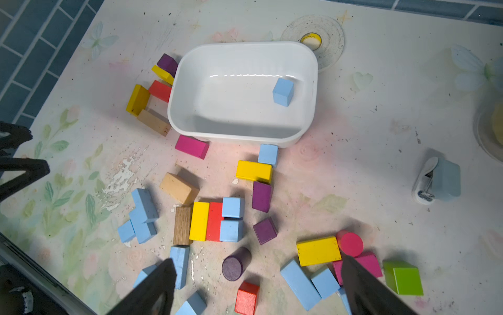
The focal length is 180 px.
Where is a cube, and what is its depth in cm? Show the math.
Location: (283, 91)
Endpoints: (274, 88), (292, 95)
Size in the image = √((292 − 274)² + (95 − 88)²) = 19 px
True size ≈ 3.6 cm
Depth = focal length × true size ÷ size in the image = 180 × 3.6 ÷ 19 = 34.1 cm
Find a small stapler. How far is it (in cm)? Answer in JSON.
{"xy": [436, 180], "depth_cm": 24.1}
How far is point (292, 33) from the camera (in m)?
0.372
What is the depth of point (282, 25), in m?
0.382
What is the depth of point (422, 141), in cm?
28.7
